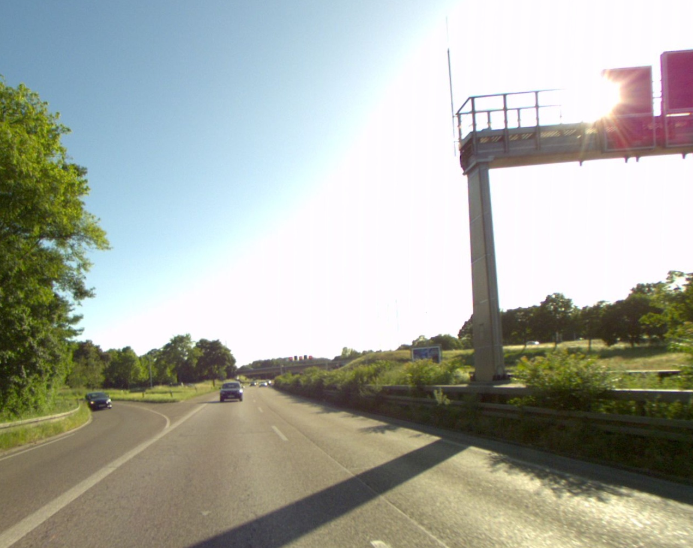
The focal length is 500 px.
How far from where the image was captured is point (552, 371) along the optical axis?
12001 millimetres

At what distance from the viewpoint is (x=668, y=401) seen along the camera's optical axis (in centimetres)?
843

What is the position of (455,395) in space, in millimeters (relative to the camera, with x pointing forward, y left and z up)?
(16133, -3235, -3820)

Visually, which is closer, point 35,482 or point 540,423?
point 35,482

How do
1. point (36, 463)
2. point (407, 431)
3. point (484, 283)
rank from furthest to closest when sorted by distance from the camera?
point (484, 283)
point (407, 431)
point (36, 463)

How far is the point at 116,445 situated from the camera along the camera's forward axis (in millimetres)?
12422

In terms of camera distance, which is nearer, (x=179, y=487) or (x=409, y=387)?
(x=179, y=487)

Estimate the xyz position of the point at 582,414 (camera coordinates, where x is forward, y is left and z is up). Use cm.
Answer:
(1029, -433, -274)

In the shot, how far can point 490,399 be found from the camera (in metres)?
14.1

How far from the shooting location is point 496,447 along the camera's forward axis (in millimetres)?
11274

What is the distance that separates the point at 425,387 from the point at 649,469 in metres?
9.90

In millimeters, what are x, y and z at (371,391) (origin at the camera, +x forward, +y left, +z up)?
(25432, -1119, -5920)

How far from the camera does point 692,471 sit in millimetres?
7526

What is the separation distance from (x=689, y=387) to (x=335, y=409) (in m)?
16.2

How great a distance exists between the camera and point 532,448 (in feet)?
34.7

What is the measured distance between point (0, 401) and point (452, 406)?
59.7 feet

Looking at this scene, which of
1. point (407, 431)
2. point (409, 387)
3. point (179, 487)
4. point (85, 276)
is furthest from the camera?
point (85, 276)

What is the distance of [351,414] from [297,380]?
3255 cm

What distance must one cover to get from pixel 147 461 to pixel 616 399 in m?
8.87

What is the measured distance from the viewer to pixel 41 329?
18599 millimetres

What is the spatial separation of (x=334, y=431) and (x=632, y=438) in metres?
7.98

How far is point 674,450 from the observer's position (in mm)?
8120

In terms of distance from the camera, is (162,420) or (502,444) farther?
(162,420)
